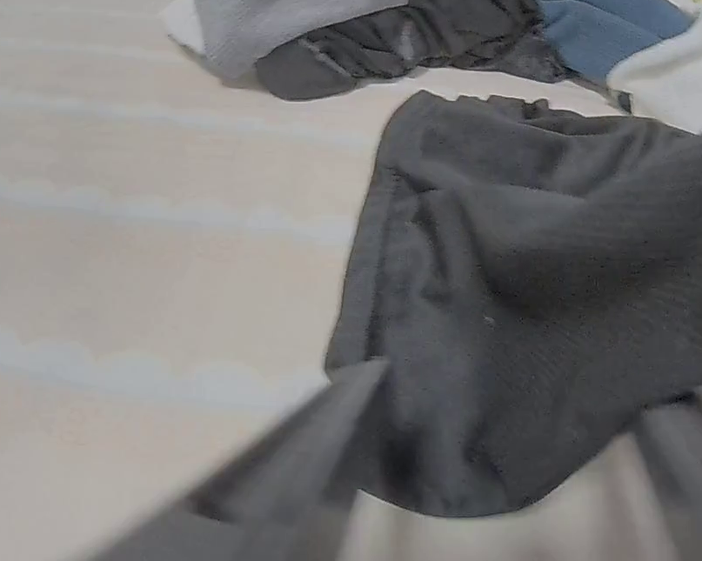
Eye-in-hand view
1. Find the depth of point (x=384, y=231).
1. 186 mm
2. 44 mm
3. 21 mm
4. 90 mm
1
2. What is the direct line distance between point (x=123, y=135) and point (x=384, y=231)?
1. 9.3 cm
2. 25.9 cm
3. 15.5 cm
3
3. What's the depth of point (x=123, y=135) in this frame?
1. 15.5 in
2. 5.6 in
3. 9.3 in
3
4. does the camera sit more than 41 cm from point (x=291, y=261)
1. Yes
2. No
2
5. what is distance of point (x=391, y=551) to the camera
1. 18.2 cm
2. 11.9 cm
2
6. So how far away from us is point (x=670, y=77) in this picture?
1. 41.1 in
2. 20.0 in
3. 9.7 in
3
